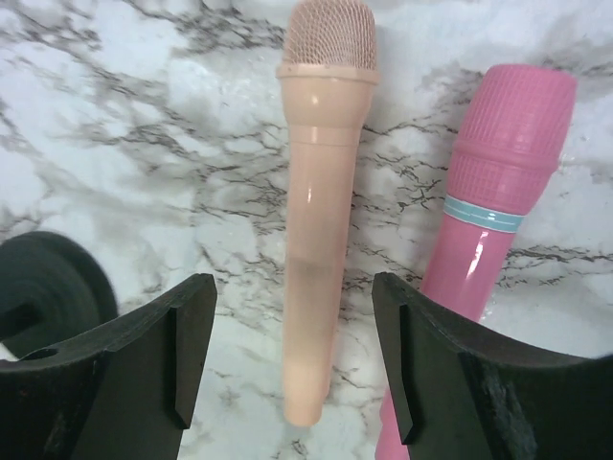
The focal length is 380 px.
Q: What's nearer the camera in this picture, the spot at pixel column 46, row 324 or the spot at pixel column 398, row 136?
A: spot at pixel column 398, row 136
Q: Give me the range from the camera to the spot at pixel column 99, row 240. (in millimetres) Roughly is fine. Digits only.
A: 263
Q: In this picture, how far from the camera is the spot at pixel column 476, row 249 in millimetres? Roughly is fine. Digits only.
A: 174
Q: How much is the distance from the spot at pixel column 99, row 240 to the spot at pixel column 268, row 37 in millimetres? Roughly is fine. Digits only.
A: 178
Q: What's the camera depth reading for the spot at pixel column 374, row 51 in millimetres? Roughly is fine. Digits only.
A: 165
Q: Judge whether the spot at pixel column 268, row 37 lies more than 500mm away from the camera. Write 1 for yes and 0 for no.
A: 0
